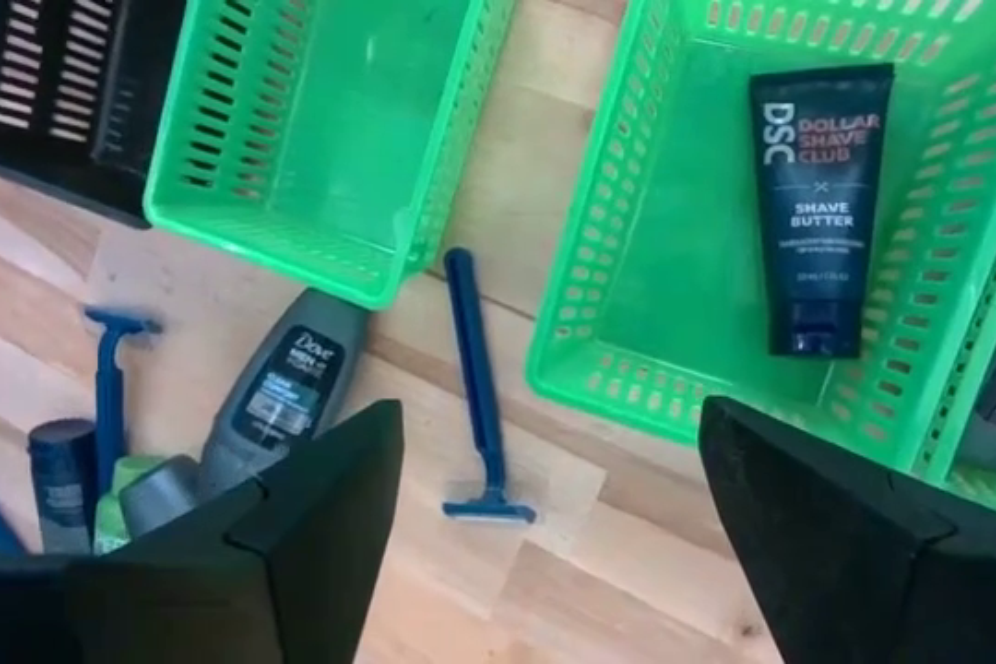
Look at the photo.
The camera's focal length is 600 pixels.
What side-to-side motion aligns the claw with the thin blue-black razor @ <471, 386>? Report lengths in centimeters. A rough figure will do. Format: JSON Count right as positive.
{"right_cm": -3}
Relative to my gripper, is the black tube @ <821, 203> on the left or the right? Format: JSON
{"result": "right"}
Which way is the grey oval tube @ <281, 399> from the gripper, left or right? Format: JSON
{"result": "left"}
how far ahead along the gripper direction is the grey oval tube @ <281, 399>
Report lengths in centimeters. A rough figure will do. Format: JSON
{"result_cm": 13}
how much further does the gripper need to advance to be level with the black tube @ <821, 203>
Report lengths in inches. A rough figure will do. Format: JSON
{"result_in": 4}
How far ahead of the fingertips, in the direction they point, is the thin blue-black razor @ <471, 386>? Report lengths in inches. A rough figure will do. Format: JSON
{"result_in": 5}
